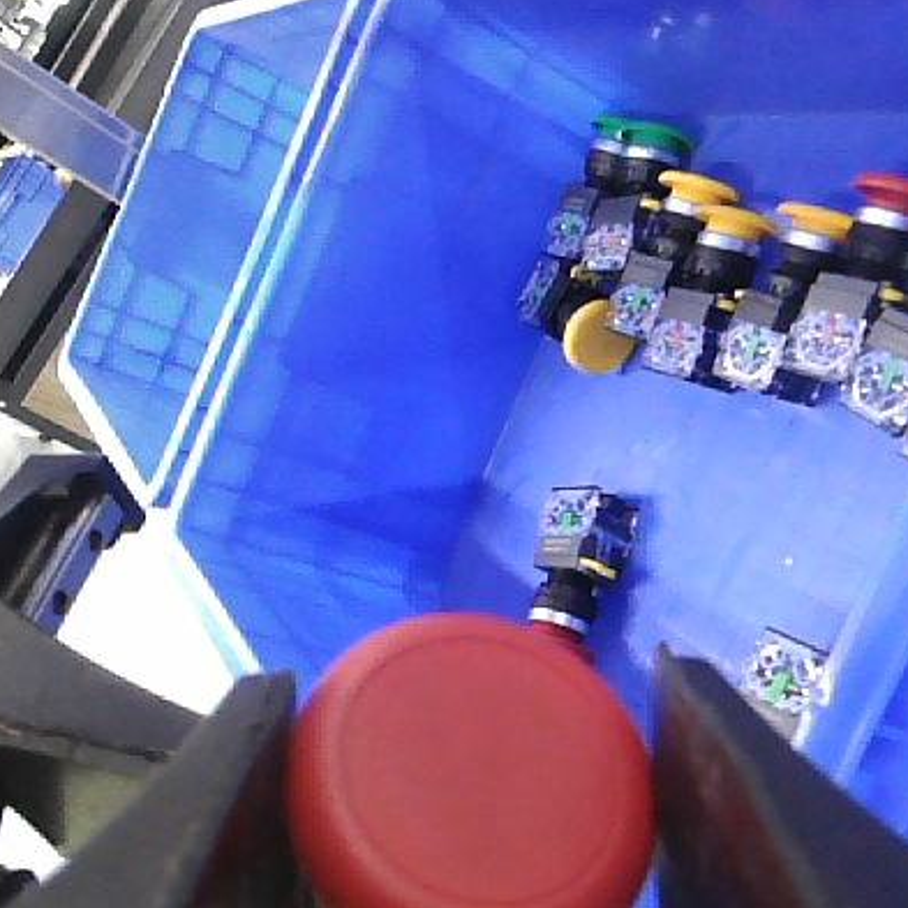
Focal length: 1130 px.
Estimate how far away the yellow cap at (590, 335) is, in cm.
62.2
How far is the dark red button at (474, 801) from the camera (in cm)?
10.0
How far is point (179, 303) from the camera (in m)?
1.08
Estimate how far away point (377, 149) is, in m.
0.60
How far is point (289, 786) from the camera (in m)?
0.10
